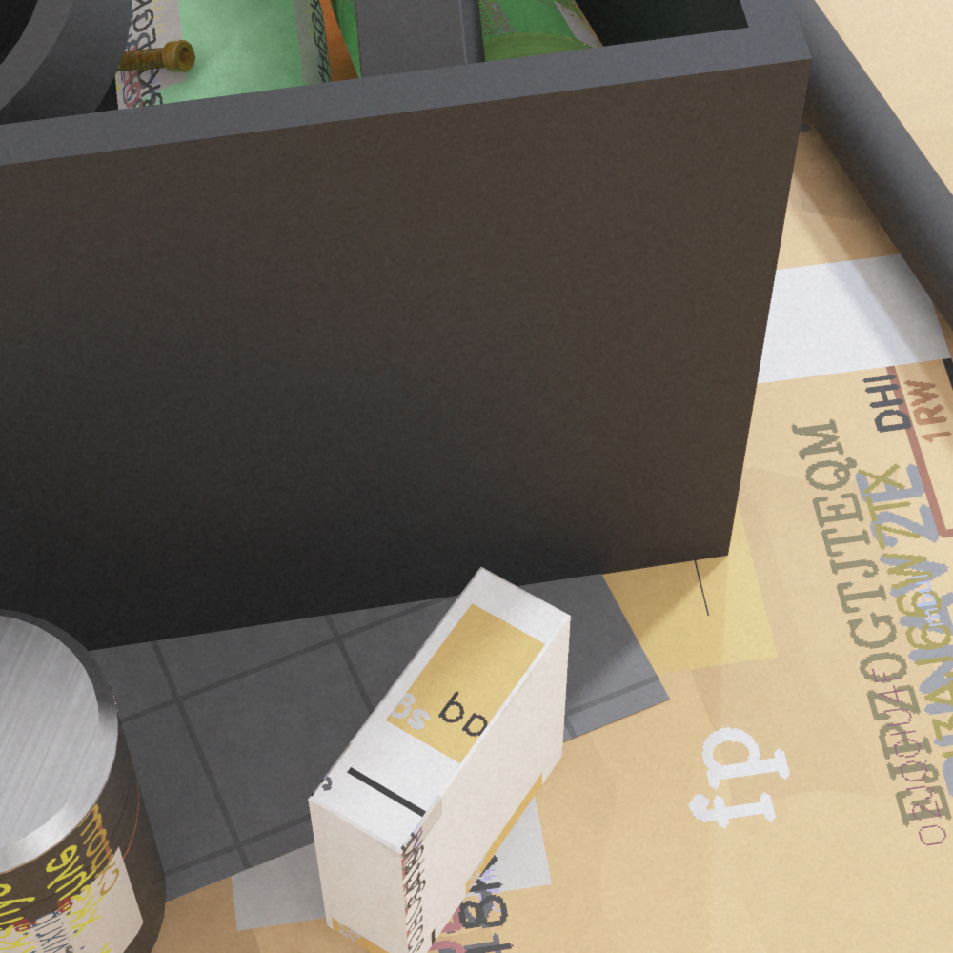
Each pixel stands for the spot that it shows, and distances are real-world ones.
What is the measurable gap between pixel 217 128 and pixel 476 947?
9.90 inches

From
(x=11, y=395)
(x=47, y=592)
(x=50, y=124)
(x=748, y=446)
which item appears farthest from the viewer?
(x=748, y=446)

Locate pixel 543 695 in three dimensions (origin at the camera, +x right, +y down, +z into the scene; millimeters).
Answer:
(18, 59, 622)

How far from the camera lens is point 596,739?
0.681m

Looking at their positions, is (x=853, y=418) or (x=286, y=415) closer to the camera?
(x=286, y=415)

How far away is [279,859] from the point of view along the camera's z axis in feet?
2.166

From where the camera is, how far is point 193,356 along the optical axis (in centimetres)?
58.5

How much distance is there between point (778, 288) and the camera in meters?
0.772

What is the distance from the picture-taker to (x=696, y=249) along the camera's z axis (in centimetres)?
58.3

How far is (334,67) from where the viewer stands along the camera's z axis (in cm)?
75.7

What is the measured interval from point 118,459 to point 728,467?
0.583 ft

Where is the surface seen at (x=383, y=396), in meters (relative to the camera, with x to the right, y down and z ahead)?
(-0.025, -0.021, 0.613)

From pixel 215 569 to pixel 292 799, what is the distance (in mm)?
70

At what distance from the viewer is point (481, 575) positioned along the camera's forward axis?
613 mm

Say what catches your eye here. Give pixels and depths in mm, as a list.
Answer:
- bolt (160, 58): 676 mm

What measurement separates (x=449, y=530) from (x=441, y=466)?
0.113ft

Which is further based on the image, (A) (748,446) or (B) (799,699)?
(A) (748,446)

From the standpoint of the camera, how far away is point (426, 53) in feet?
1.905
